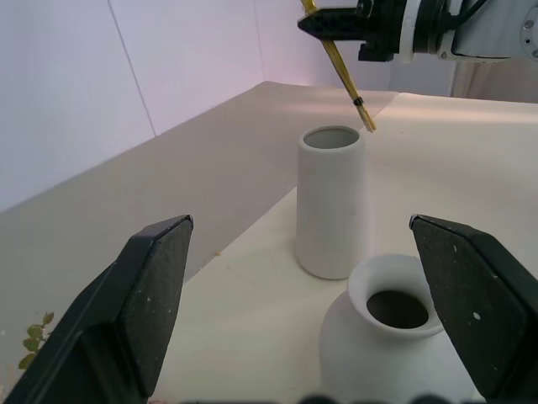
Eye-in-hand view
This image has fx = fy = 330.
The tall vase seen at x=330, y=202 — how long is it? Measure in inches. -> around 5.7 inches
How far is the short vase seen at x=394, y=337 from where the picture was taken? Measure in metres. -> About 0.137 metres.
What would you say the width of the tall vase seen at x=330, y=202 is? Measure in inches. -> Close to 2.4 inches.
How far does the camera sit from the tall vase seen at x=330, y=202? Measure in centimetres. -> That's 28.1 centimetres.
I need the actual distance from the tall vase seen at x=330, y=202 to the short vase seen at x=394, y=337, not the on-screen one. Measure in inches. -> They're about 6.1 inches apart.
